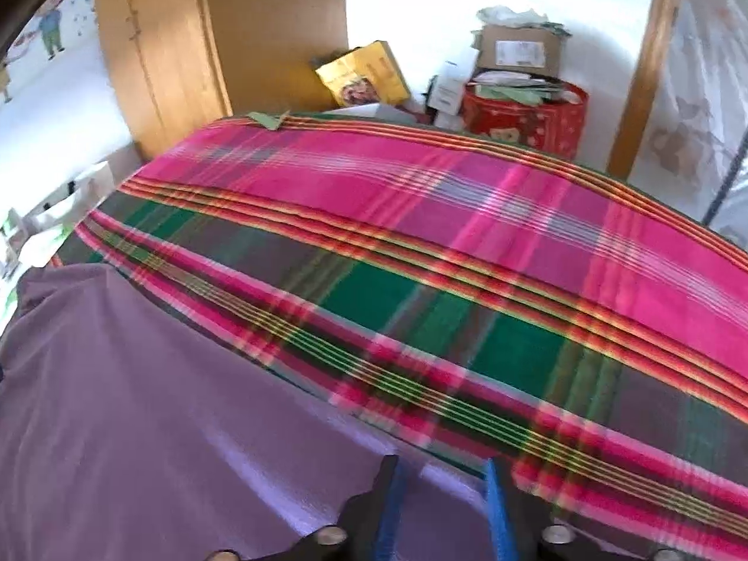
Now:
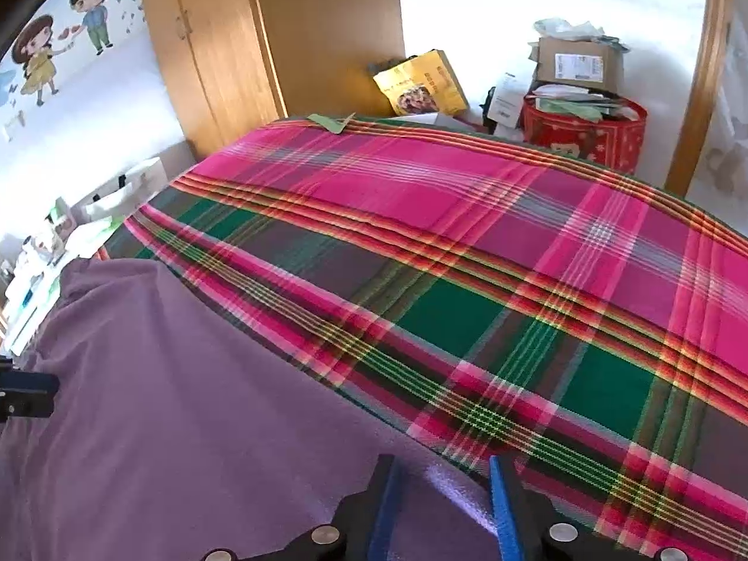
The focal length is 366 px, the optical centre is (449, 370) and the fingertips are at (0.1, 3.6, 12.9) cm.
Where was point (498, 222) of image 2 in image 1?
[418, 206]
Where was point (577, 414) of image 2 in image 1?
[487, 377]
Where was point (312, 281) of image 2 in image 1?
[245, 272]
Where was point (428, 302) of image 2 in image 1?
[348, 283]
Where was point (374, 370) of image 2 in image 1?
[299, 349]
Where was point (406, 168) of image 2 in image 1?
[334, 160]
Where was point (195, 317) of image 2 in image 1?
[145, 316]
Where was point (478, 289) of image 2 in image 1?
[395, 269]
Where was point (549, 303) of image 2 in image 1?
[463, 277]
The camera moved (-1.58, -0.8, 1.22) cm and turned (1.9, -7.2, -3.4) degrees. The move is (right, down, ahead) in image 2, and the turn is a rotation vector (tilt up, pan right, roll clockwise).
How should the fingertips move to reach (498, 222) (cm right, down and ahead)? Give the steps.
Same point in image 1: (418, 206)
Lens distortion: too large to triangulate
Estimated depth ≈ 20.4 cm
Right of the camera ≈ 2.9 cm
Down from the camera ≈ -8.8 cm
From the fingertips = (right, down, depth) - fingertips = (2.9, -8.8, 20.4) - (0.1, 3.6, 12.9) = (2.8, -12.4, 7.5) cm
Between the fingers? no
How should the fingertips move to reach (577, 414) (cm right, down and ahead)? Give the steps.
Same point in image 1: (487, 377)
Lens distortion: too large to triangulate
Estimated depth ≈ 13.8 cm
Right of the camera ≈ 5.1 cm
Down from the camera ≈ 1.7 cm
From the fingertips = (right, down, depth) - fingertips = (5.1, 1.7, 13.8) - (0.1, 3.6, 12.9) = (5.0, -1.9, 0.9) cm
Between the fingers? maybe
